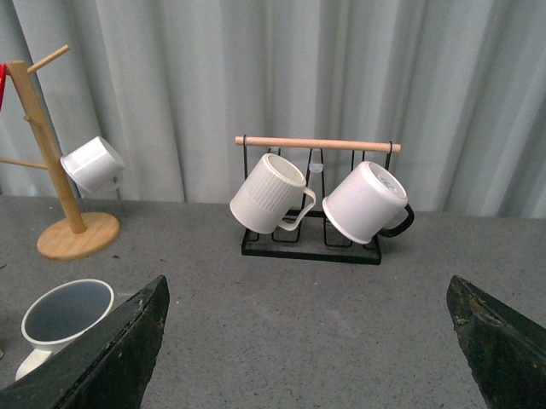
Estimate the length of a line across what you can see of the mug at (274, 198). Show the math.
Physical size ≈ 11.6 cm
Edge pixels: (252, 230), (297, 168)
Apparent size = √((297 - 252)² + (230 - 168)²) = 77 px
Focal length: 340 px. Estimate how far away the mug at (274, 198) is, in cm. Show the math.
Distance = focal length × physical size / apparent size = 340 × 11.6 / 77 = 51.2 cm
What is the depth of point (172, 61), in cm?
58.5
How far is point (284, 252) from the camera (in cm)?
54.6
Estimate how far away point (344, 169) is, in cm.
58.1
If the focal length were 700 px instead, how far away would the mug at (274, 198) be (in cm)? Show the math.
Distance = focal length × physical size / apparent size = 700 × 11.6 / 77 = 105.5 cm
